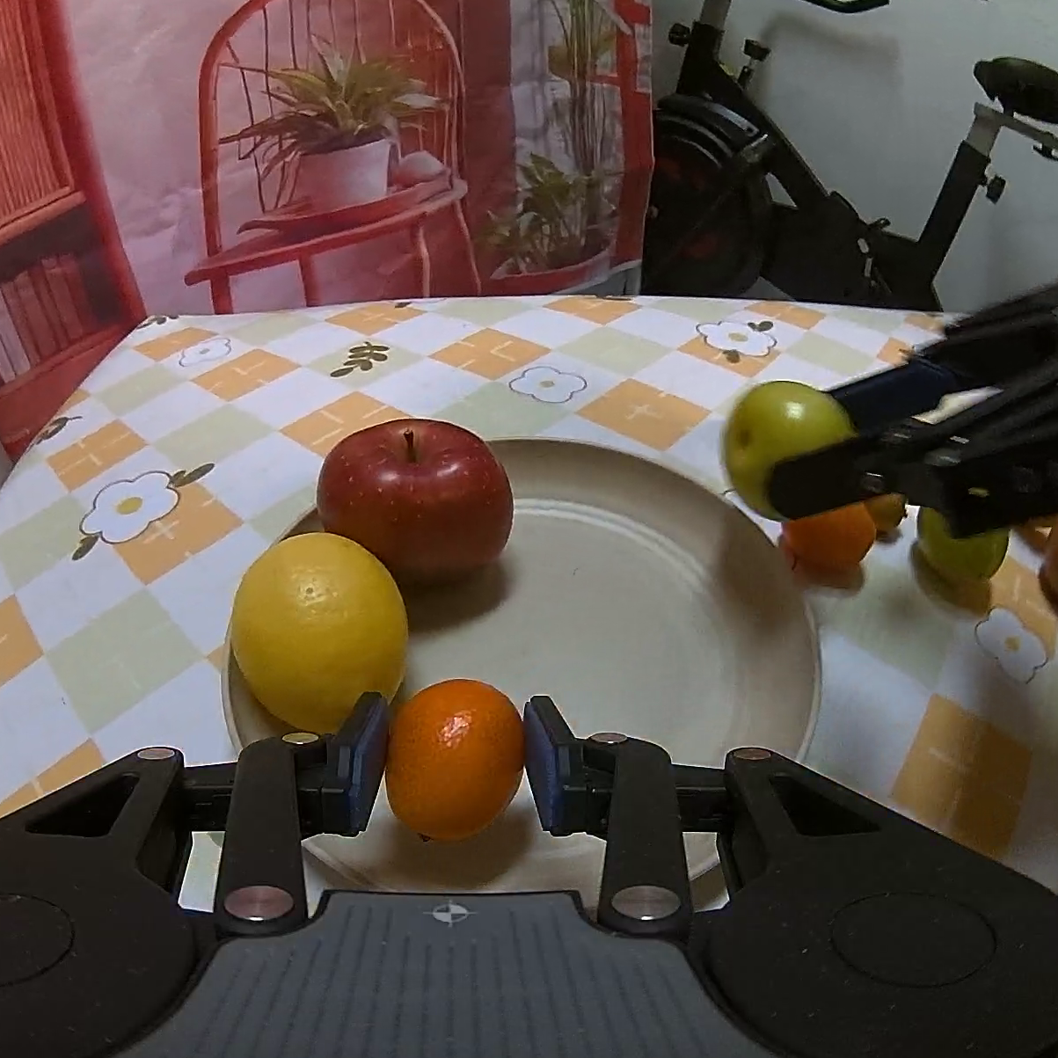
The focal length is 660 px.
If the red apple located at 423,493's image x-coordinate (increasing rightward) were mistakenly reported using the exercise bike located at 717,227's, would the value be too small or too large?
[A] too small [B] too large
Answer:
[B]
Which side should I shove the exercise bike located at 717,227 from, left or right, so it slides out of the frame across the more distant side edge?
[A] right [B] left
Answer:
[A]
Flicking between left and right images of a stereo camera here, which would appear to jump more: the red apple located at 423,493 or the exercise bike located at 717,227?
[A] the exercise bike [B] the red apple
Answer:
[B]
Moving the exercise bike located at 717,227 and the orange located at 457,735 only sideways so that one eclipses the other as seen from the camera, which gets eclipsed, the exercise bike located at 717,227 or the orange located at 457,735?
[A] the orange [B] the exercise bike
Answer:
[B]
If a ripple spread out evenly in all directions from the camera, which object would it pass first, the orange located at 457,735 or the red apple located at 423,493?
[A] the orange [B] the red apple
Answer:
[A]
